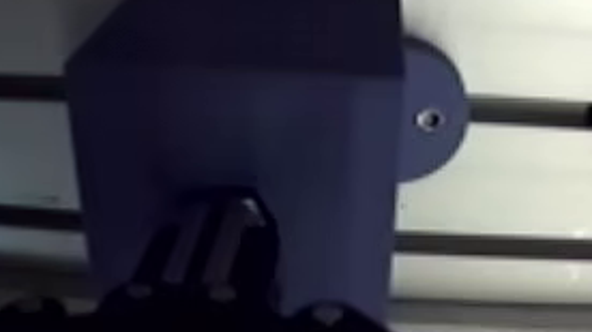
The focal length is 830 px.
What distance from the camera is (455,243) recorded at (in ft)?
0.903

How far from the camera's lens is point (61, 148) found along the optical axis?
0.266 m

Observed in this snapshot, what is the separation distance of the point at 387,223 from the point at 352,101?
31 millimetres

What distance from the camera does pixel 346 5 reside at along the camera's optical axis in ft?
0.694

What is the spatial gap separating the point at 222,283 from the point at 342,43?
69 millimetres

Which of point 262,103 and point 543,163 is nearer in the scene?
point 262,103

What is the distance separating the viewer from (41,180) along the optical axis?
272 millimetres

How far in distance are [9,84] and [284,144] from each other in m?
0.127

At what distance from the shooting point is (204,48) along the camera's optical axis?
184 millimetres

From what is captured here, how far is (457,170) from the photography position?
25.5 cm

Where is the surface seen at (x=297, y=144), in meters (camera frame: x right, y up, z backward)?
(0.000, 0.005, -0.178)

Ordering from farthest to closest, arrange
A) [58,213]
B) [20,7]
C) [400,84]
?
[58,213] > [20,7] > [400,84]

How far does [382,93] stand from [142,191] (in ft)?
0.196

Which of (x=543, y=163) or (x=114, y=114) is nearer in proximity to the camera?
(x=114, y=114)

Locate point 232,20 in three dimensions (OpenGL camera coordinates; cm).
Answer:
(-1.6, 3.6, -20.1)

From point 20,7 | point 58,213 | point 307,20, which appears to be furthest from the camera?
point 58,213

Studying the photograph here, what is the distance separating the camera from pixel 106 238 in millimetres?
194

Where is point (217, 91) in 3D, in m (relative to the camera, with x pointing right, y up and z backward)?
(-0.017, 0.016, -0.174)

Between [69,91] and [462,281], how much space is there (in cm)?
15.6

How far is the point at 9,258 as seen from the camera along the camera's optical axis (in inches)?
11.49

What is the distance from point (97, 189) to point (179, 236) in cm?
3.1

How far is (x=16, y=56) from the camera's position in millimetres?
250

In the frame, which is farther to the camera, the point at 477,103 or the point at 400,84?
the point at 477,103
